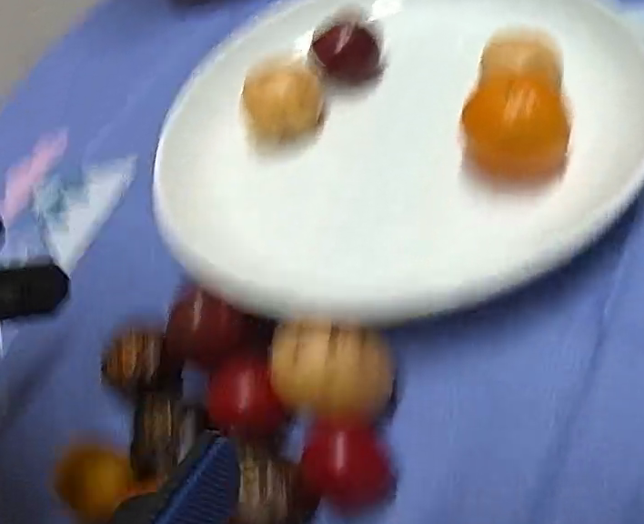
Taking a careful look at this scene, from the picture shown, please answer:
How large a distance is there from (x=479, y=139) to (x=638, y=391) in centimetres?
11.8

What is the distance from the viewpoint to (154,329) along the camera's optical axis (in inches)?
9.56

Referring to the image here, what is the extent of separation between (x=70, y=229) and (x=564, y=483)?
1.046 feet

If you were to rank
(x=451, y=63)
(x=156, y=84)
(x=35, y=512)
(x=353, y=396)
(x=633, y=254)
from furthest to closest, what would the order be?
(x=156, y=84) → (x=451, y=63) → (x=35, y=512) → (x=633, y=254) → (x=353, y=396)

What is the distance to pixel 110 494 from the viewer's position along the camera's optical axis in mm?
199

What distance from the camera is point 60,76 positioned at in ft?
1.621

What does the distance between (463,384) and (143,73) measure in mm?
368

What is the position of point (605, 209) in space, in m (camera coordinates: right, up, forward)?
(0.100, 0.020, 0.180)

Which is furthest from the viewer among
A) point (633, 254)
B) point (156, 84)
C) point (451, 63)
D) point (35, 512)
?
point (156, 84)

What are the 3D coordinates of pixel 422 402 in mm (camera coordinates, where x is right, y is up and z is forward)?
(37, -53, 202)

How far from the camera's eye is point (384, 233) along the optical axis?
0.797 feet

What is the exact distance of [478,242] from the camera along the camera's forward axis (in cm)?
22.3

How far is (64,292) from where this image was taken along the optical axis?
6.98 inches

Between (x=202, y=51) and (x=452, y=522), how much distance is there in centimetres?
37.8

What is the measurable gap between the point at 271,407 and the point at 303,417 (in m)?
0.018

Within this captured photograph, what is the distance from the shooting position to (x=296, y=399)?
0.191m

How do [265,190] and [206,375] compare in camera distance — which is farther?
[265,190]

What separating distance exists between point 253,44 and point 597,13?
0.673 feet

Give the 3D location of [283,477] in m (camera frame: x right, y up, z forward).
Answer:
(-0.016, -0.074, 0.185)

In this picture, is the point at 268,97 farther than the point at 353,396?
Yes

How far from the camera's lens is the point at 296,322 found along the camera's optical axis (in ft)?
0.644

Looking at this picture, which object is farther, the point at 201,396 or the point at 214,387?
the point at 201,396

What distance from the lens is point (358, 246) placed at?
24.2 centimetres
